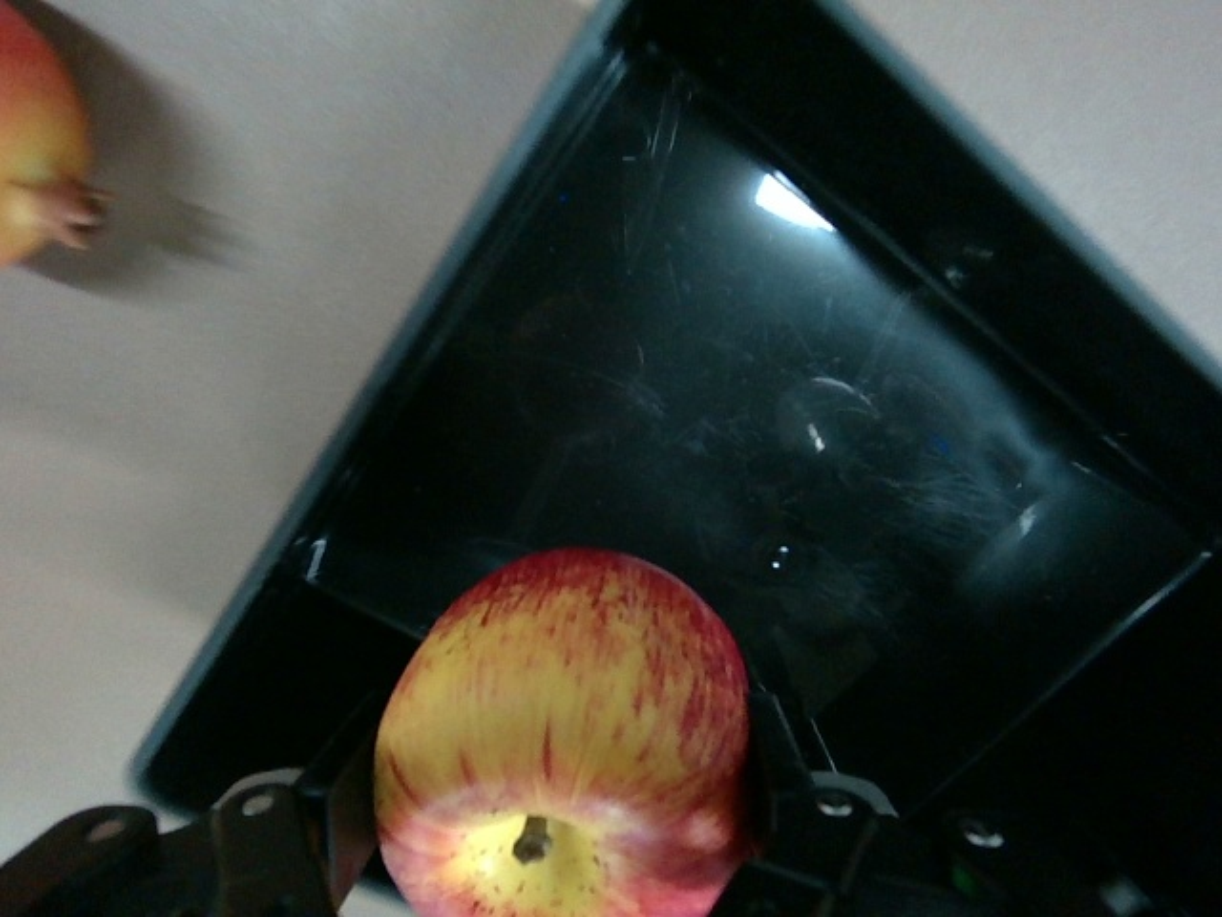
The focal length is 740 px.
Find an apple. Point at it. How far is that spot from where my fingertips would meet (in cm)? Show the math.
Where the fingertips would meet: pixel (570, 746), depth ≈ 16.4 cm
Apple: pixel (564, 736), depth ≈ 11.0 cm
Forward = object depth − fingertip depth = 11.0 − 16.4 = -5.4 cm
Right of the fingertips ≈ 0.2 cm
Down from the fingertips ≈ -2.2 cm
Total distance = √(forward² + right² + down²) = √((-5.4)² + 0.2² + (-2.2)²) = 5.8 cm
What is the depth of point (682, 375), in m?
0.256
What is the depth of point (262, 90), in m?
0.215
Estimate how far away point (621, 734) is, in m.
0.111
